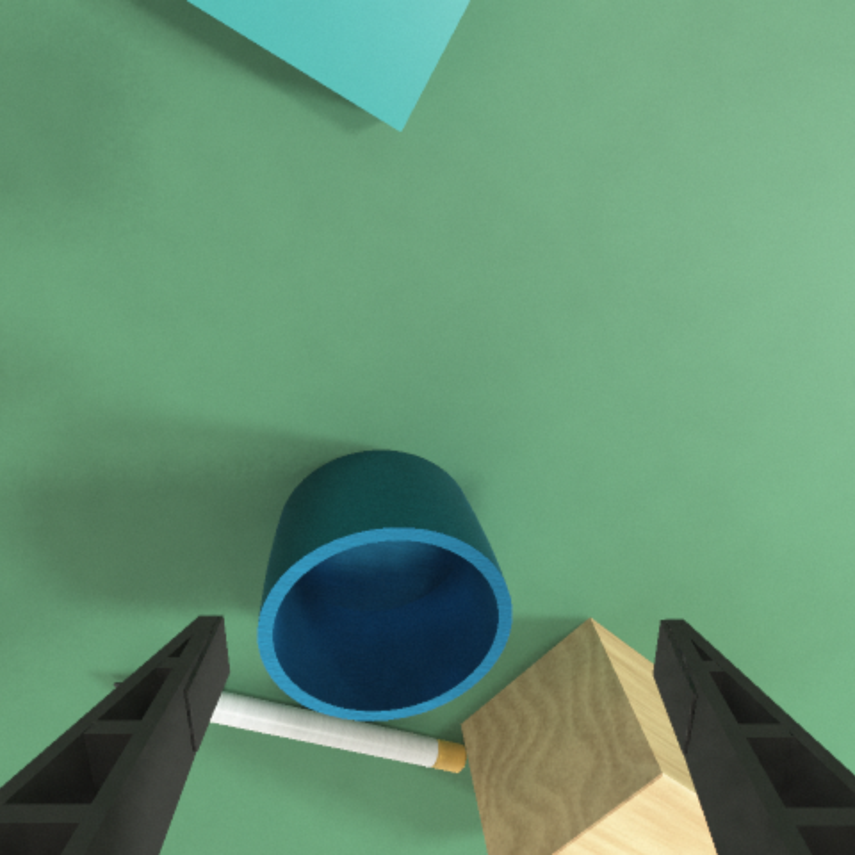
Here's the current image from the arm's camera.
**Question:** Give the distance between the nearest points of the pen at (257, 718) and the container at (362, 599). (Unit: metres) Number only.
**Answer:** 0.040

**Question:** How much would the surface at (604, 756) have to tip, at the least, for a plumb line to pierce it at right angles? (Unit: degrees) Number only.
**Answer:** 90

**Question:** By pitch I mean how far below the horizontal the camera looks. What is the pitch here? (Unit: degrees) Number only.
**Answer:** 61

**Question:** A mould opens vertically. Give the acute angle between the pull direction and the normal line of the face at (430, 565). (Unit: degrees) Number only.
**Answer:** 0

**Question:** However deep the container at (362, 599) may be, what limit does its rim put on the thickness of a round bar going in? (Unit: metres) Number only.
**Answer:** 0.053

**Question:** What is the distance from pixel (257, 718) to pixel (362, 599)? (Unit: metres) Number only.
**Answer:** 0.052

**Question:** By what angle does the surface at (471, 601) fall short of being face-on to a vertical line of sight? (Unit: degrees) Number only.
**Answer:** 86

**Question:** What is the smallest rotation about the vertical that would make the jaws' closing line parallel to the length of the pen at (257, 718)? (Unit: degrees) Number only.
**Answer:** 27

